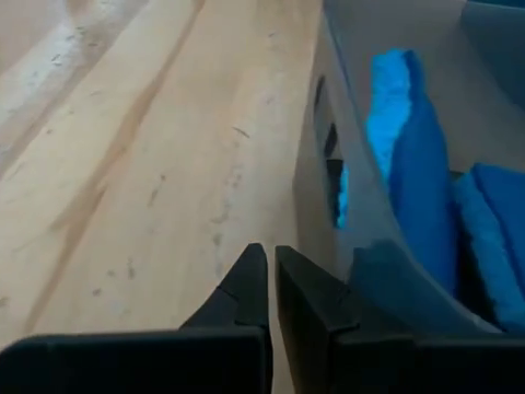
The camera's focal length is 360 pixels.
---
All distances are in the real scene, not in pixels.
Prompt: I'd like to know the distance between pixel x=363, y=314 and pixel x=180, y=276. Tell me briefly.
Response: About 9.0cm apart.

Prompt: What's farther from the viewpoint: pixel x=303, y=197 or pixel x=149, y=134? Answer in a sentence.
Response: I think pixel x=149, y=134.

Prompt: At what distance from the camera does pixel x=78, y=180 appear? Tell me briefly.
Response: Looks like 16.3cm.

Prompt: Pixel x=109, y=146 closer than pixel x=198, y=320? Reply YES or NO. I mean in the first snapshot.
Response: NO

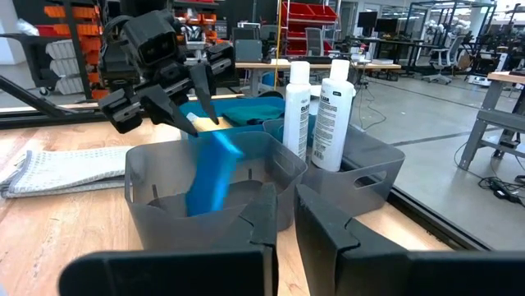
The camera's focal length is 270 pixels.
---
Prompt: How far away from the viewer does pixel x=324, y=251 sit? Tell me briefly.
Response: Somewhere near 6.7cm.

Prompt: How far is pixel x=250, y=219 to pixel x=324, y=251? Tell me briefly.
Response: 2.1cm

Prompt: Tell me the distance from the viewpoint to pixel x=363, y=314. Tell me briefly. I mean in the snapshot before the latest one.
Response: Approximately 6.5cm.

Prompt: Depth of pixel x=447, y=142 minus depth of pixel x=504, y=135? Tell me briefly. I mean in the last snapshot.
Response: Something like 58.6cm.

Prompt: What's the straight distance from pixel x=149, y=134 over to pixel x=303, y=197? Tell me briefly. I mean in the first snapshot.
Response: Straight line: 9.3cm.

